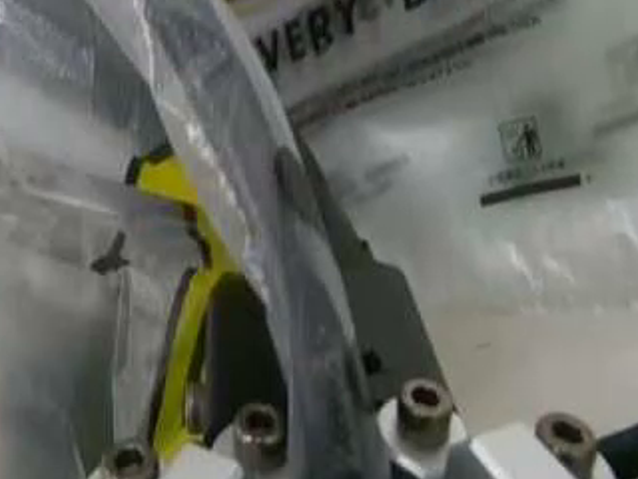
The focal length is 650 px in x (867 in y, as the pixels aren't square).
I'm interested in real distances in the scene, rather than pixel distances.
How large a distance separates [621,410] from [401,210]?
192 mm

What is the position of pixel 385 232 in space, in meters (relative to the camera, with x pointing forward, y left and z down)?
(0.318, -0.031, -0.002)

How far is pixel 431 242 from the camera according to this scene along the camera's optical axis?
1.030 feet

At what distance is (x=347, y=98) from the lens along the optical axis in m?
0.29

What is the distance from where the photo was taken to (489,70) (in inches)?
10.76

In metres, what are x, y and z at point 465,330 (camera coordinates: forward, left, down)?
(0.367, -0.079, 0.037)

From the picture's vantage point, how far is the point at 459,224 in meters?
0.31

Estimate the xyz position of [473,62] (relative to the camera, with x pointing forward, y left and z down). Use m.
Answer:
(0.273, -0.062, -0.053)

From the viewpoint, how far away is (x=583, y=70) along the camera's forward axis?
0.863 feet

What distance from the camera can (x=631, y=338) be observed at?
38.5 cm

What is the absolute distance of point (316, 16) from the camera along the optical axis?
273 mm

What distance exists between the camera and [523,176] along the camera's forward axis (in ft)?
0.96

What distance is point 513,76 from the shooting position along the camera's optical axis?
0.27 m
